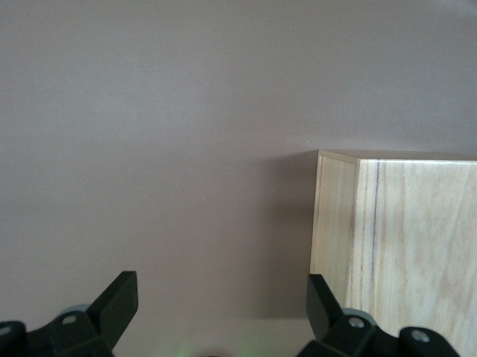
end effector to the block at column 395, row 243 axial: 28 cm.
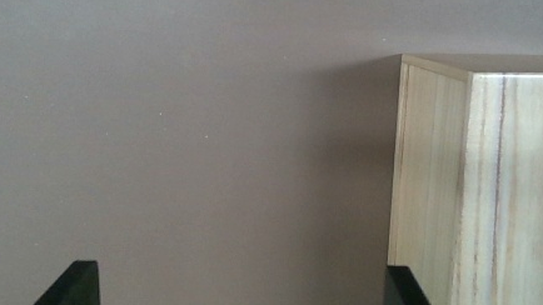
end effector to the block at column 532, row 195 axial: 27 cm.
